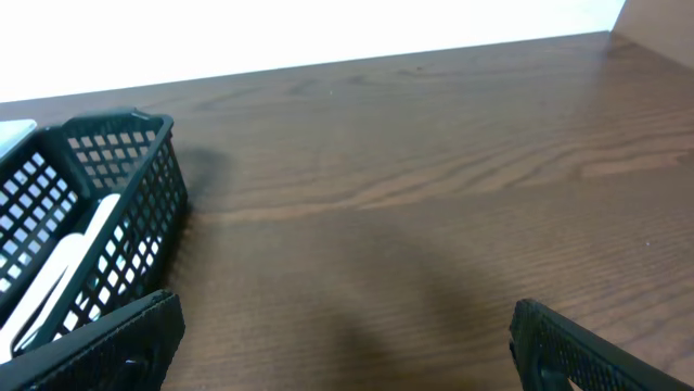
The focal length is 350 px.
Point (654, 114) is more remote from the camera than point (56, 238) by 97 mm.
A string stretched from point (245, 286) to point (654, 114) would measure 488 mm.
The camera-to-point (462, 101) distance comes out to 457 mm.
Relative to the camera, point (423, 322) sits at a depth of 240 mm.
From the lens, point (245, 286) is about 270 mm away.
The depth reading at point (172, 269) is 285 mm.
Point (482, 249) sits 281 mm from the camera.
